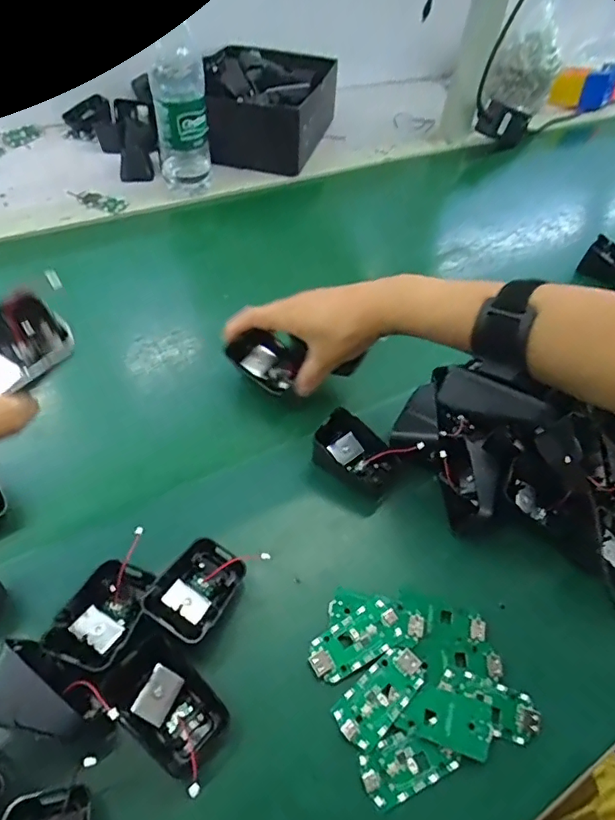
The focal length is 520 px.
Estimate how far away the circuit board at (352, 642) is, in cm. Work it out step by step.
Endpoints: (310, 667), (402, 606)
Physical size: about 7.4 cm
Size in pixels = sqrt((402 - 310)^2 + (667 - 606)^2) = 110 px
Distance = focal length * physical size / size in pixels = 520 * 7.4 / 110 = 35.0 cm
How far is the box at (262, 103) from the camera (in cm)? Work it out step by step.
Endpoints: (206, 111), (334, 111)
Physical size: about 19.6 cm
Size in pixels = 334 - 206 = 128 px
Distance = focal length * physical size / size in pixels = 520 * 19.6 / 128 = 79.6 cm
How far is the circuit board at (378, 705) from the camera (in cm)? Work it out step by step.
Endpoints: (419, 657), (345, 738)
Physical size: about 7.0 cm
Size in pixels = sqrt((419 - 345)^2 + (738 - 657)^2) = 110 px
Distance = focal length * physical size / size in pixels = 520 * 7.0 / 110 = 33.1 cm
